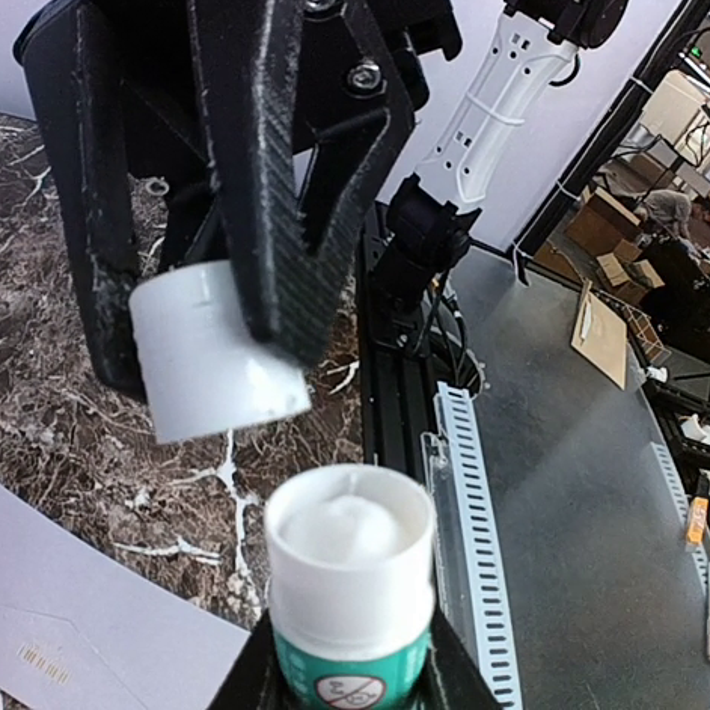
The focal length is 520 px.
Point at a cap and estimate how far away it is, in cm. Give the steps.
Location: (214, 371)
Endpoints: (198, 264), (235, 429)
Span in the image = sqrt((235 - 198)^2 + (429 - 264)^2) = 169 px
Physical span ≈ 2.2 cm
Depth = focal length * physical span / span in the image = 520 * 2.2 / 169 = 6.8 cm
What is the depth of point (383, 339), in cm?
52.5
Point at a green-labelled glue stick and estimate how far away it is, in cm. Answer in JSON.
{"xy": [350, 566], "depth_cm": 5.4}
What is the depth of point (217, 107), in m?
0.064
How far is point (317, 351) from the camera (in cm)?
7.1
